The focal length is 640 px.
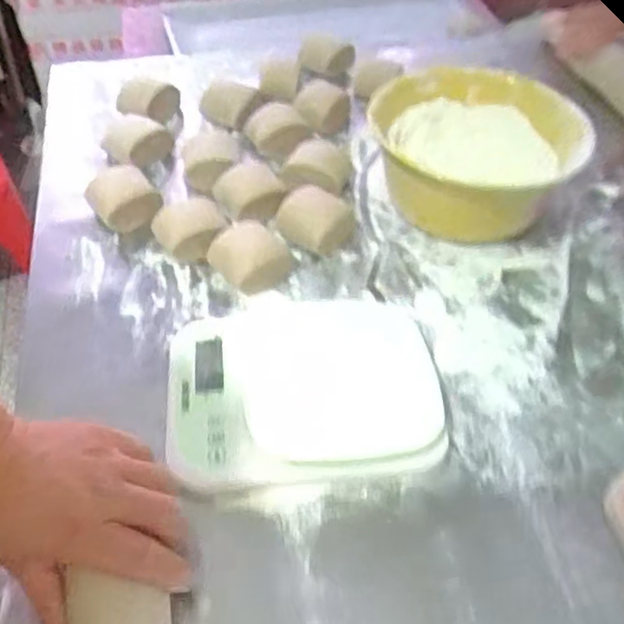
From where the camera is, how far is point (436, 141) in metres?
0.69

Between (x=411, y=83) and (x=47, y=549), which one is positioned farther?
(x=411, y=83)

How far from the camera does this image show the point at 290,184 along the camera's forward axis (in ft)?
2.11

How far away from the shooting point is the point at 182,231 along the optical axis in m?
0.59

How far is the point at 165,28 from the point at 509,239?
2.842ft

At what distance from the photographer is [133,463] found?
1.244 feet

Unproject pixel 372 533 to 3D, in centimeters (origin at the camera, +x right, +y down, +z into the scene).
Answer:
(4.0, 14.5, 41.9)

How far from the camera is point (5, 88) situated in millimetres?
1617

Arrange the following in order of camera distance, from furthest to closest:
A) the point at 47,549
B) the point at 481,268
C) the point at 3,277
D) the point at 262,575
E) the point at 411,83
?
the point at 3,277
the point at 411,83
the point at 481,268
the point at 262,575
the point at 47,549

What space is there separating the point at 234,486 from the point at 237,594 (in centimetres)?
6.9

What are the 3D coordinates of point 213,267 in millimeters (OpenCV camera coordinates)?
(-89, -40, 575)

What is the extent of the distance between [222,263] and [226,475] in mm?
211

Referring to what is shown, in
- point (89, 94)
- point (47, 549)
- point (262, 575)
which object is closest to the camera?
point (47, 549)

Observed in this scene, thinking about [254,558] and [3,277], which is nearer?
[254,558]

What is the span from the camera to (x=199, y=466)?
43.0 centimetres

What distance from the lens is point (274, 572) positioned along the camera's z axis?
0.39 meters

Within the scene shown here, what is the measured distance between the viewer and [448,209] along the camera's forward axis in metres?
0.60

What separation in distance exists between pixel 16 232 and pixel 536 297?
4.170 feet

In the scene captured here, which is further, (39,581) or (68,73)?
(68,73)

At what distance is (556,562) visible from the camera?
1.362 feet

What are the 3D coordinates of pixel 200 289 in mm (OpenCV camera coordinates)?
(-99, -20, 564)

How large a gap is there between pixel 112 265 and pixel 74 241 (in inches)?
2.19

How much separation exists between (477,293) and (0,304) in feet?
4.28
